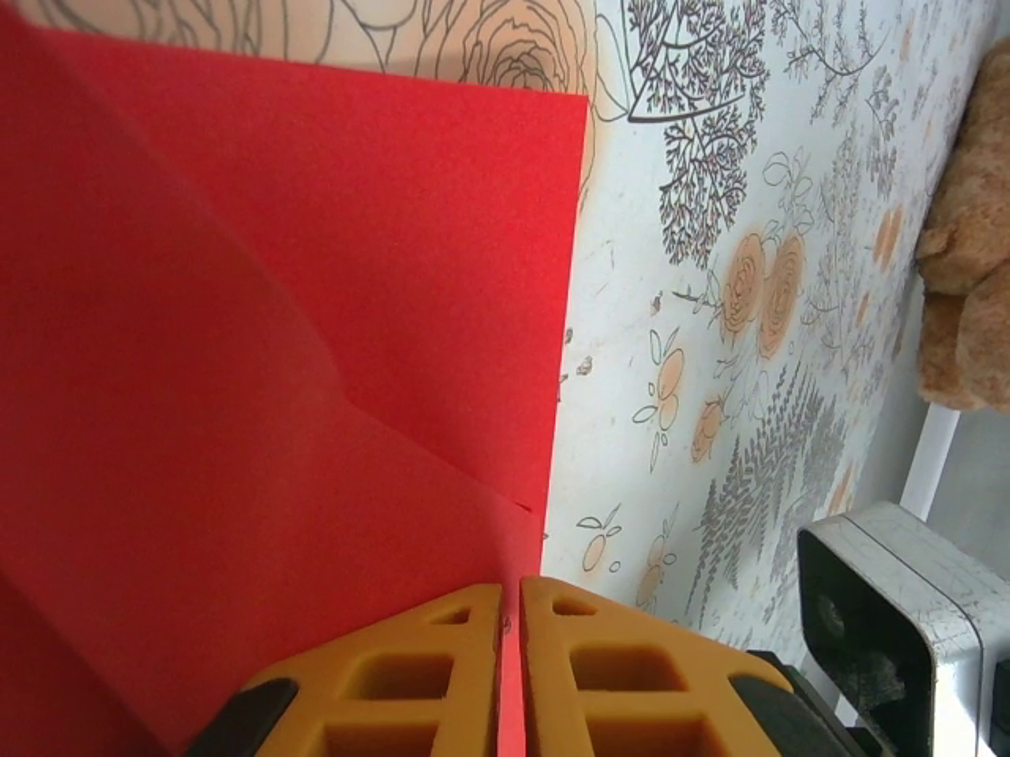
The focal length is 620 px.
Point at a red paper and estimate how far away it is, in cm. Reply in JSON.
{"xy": [212, 516], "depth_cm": 5.6}
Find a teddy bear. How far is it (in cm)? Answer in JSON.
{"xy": [963, 251], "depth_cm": 43.8}
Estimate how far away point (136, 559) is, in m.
0.05
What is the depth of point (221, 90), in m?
0.05
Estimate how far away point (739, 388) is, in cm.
18.3
